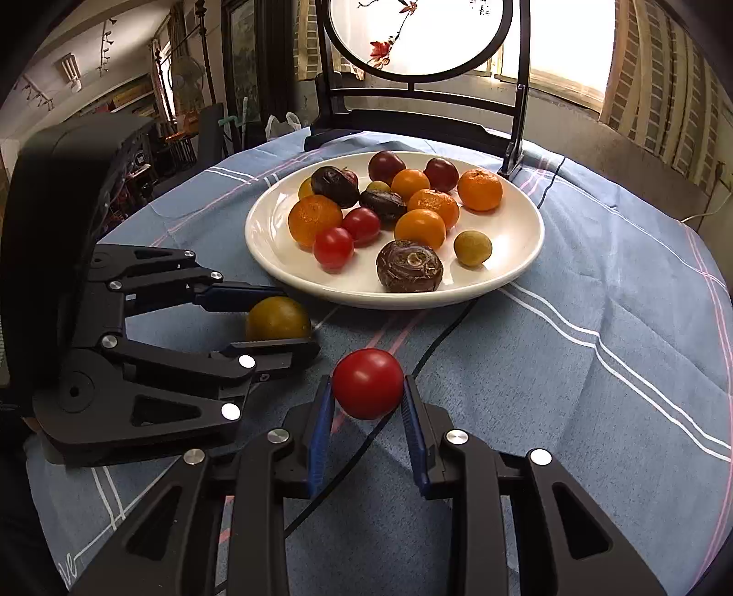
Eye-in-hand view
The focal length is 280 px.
how wide would u say the red tomato at pixel (368, 383) is
Answer:
30mm
depth of the dark wooden screen stand at pixel (412, 124)
[A] 650mm
[B] 374mm
Answer:
B
